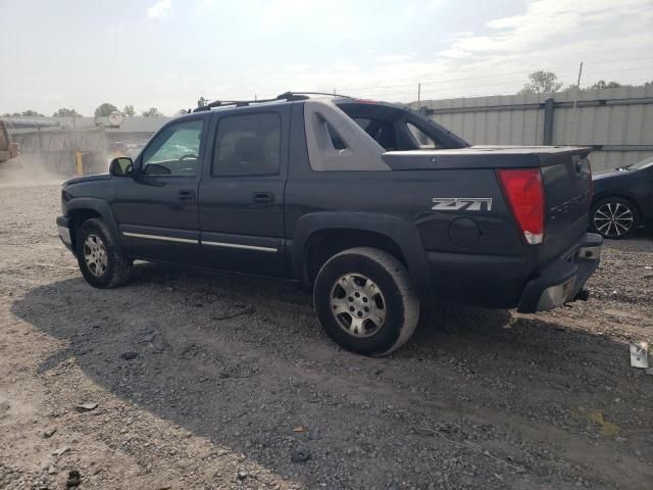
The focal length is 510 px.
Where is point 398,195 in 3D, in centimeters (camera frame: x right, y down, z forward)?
(49, -34, 345)

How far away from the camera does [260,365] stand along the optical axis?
3764mm

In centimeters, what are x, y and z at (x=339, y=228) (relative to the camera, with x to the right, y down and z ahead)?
(9, -12, 375)

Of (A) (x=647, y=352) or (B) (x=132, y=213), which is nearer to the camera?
(A) (x=647, y=352)

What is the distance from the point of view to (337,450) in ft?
8.95

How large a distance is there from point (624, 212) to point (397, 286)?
19.0ft

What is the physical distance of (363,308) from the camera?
3750 millimetres

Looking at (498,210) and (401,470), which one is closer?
(401,470)

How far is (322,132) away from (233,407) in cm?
215

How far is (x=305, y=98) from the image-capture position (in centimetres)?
417

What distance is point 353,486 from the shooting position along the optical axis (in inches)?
96.0

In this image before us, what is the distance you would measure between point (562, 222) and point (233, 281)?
12.0 feet

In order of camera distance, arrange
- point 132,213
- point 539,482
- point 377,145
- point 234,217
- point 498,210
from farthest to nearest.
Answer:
point 132,213 > point 234,217 > point 377,145 > point 498,210 > point 539,482

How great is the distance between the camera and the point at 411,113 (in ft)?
16.7

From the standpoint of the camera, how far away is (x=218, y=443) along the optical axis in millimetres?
2818

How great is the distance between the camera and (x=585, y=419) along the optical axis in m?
2.96

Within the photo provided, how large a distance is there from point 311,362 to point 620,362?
2226mm

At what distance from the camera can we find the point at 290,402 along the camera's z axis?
3229mm

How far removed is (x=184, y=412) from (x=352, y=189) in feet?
6.13

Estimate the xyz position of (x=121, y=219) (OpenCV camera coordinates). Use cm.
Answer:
(-217, -26, 538)

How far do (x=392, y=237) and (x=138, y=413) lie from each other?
1.99m

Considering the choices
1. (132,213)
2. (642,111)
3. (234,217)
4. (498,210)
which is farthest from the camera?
(642,111)

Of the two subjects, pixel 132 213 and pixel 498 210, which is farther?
pixel 132 213
